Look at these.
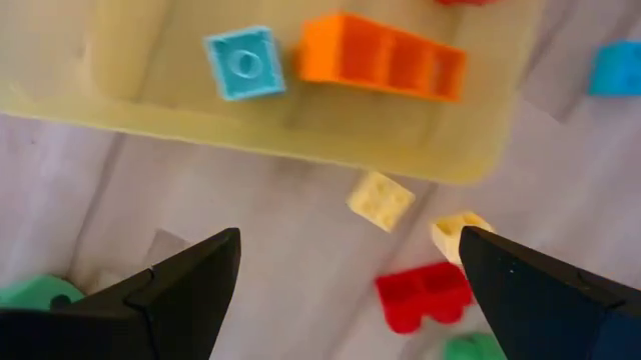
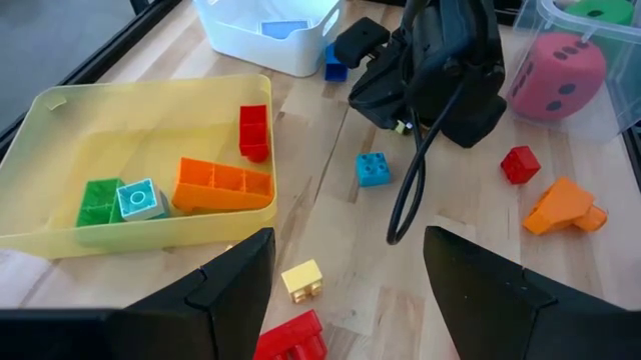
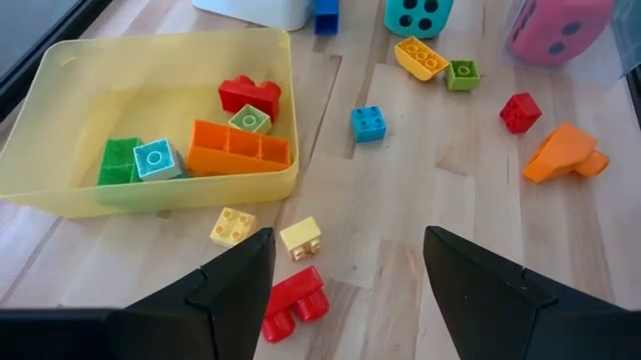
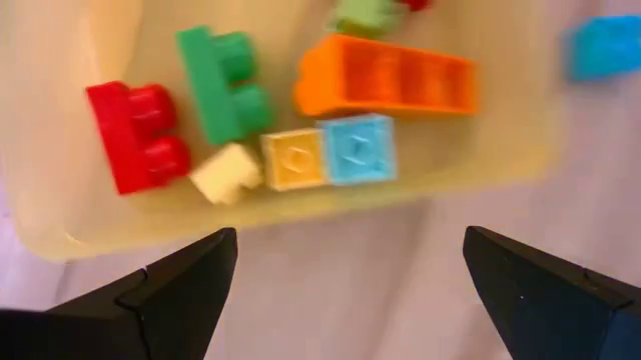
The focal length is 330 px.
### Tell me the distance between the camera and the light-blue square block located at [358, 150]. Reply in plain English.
That's 167 millimetres.

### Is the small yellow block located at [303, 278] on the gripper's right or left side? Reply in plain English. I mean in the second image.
Left, no doubt.

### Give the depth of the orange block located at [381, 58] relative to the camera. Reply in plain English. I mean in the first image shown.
Roughly 171 millimetres from the viewpoint.

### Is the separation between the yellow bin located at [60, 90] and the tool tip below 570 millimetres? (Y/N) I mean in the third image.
Y

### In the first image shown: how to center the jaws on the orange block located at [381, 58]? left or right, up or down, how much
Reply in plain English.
20 millimetres right and 59 millimetres up.

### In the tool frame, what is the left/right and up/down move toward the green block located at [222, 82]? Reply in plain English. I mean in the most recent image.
Move 66 millimetres left and 47 millimetres up.

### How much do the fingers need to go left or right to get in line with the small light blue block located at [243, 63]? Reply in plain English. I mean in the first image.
About 54 millimetres left.

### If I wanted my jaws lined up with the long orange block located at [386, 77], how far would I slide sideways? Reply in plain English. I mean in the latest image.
22 millimetres right to line up with the long orange block located at [386, 77].

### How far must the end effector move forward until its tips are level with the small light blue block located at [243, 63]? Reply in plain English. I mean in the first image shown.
Estimated 92 millimetres.

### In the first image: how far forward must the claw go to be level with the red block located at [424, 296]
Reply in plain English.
Approximately 87 millimetres.

